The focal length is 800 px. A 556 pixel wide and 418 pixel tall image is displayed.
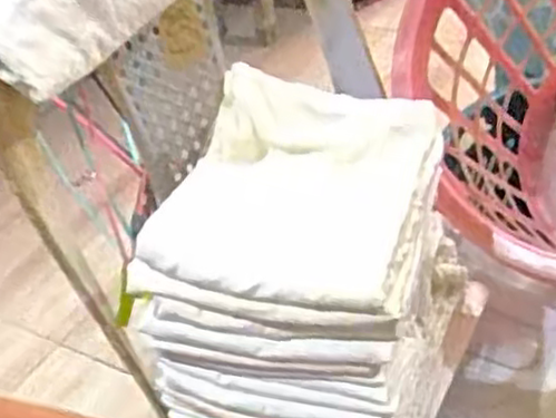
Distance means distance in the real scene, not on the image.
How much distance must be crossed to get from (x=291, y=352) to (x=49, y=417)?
0.228 metres

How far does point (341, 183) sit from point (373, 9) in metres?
1.604

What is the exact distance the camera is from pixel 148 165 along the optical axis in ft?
2.514

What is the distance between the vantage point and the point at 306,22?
220.8cm

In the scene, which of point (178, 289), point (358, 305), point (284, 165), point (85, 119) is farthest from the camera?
point (85, 119)

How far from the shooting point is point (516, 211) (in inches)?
38.45

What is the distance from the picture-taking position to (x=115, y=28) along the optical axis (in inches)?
24.53

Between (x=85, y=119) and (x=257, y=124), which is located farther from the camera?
(x=85, y=119)

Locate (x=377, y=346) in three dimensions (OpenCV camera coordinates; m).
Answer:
(0.070, 0.097, 0.557)

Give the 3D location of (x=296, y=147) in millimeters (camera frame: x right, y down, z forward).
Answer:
(17, -52, 686)

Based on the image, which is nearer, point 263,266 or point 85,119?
point 263,266

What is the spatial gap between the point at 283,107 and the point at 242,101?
0.038 meters

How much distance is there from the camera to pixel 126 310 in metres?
0.688

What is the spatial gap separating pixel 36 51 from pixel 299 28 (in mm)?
1724

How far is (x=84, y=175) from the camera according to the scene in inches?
33.50

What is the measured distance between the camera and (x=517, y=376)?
2.350 ft

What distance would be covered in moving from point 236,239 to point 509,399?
1.010 feet

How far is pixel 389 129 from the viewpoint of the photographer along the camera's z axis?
2.226 ft

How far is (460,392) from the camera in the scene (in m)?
0.729

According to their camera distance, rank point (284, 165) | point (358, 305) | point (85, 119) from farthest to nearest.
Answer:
1. point (85, 119)
2. point (284, 165)
3. point (358, 305)

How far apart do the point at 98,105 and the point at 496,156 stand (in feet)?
1.625

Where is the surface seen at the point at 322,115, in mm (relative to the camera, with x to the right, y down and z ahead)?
(39, -80, 695)

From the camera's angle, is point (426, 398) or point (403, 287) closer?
point (403, 287)
